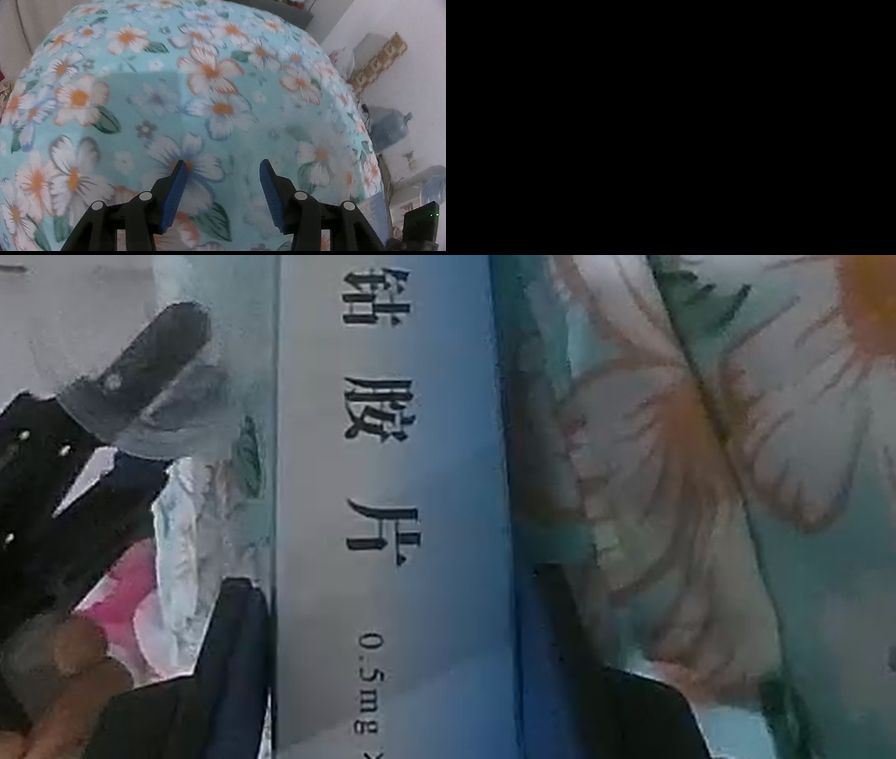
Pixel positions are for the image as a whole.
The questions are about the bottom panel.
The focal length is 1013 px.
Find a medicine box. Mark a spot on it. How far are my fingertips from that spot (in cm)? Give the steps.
Where the fingertips would meet: at (390, 640), depth ≈ 12.9 cm
Medicine box: at (397, 575), depth ≈ 12.6 cm
Forward = object depth - fingertip depth = 12.6 - 12.9 = -0.3 cm
Right of the fingertips ≈ 0.1 cm
Down from the fingertips ≈ -0.9 cm
Total distance = √(forward² + right² + down²) = √((-0.3)² + 0.1² + (-0.9)²) = 1.0 cm
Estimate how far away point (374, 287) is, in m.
0.146
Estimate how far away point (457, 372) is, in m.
0.140
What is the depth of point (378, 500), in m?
0.131
